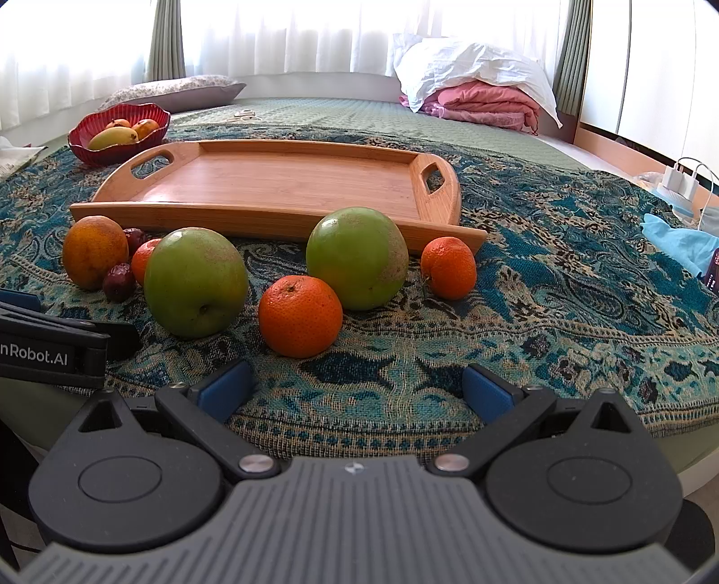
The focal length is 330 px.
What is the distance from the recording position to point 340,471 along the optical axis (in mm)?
54

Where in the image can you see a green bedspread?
(314,112)

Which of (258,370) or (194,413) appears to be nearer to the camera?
(194,413)

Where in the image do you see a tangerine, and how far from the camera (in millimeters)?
[299,315], 145 millimeters

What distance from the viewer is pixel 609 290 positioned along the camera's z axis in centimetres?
20.7

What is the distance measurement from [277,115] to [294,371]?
3.101ft

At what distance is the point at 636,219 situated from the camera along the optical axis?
39.4 cm

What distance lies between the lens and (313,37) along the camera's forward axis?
1.360 meters

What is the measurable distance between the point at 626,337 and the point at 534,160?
672 millimetres

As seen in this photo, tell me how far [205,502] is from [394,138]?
66.8cm

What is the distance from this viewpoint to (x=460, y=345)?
166 mm

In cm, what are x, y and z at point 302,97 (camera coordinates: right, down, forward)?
(-28.2, -99.9, 154.6)

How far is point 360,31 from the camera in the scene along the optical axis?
1322 mm

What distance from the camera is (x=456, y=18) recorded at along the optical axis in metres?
1.247

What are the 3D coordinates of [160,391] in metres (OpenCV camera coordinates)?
(-0.053, 0.028, 0.077)

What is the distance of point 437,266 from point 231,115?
3.175ft

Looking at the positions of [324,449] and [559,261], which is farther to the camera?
[559,261]

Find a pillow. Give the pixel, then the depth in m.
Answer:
[175,90], 1.090 m

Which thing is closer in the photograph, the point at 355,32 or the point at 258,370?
the point at 258,370

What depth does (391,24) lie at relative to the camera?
129.0 cm
